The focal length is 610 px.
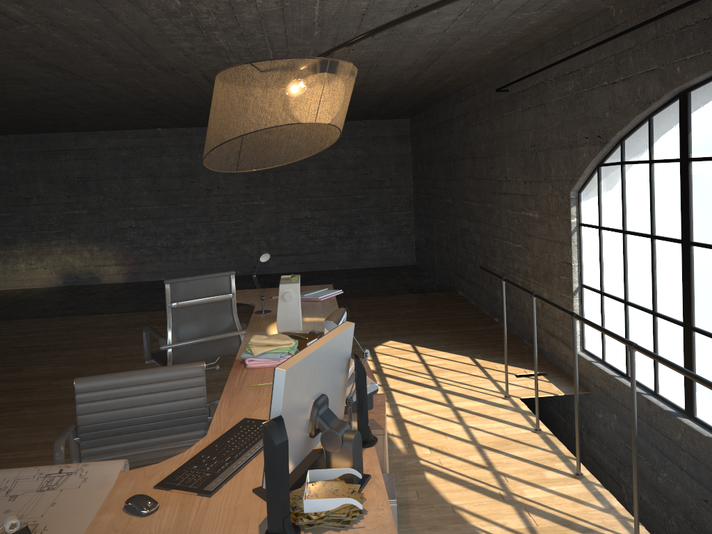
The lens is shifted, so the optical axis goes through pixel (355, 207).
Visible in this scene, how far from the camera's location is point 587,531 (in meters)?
2.64

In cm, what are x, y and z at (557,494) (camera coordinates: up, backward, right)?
(-138, -295, 97)

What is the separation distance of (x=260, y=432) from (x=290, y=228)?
8748 millimetres

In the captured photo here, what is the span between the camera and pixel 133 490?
66.8 inches

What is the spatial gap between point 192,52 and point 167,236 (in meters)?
6.67

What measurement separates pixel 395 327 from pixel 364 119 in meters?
5.14

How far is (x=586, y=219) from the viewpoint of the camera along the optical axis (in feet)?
85.7

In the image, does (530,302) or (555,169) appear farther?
(530,302)

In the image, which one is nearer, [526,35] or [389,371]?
[526,35]

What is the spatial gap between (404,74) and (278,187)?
17.0 feet

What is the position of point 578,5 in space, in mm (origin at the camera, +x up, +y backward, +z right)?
(1198, -3648, 1325)

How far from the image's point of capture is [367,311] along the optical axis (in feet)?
23.1

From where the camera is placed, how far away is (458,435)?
3.65m

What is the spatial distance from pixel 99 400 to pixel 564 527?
6.64 feet

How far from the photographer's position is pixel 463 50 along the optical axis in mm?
4843

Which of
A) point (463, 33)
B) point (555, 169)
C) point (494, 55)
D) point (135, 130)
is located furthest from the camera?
point (135, 130)

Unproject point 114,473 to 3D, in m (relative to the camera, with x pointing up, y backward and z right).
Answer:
(-0.77, -1.78, -0.70)

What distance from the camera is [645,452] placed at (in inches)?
141

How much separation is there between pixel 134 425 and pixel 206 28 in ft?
7.80

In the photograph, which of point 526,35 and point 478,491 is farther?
point 526,35

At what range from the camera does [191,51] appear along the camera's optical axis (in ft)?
14.4

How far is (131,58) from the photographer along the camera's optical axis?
179 inches

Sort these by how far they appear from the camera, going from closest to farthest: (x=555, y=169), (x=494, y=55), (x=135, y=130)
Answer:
1. (x=555, y=169)
2. (x=494, y=55)
3. (x=135, y=130)
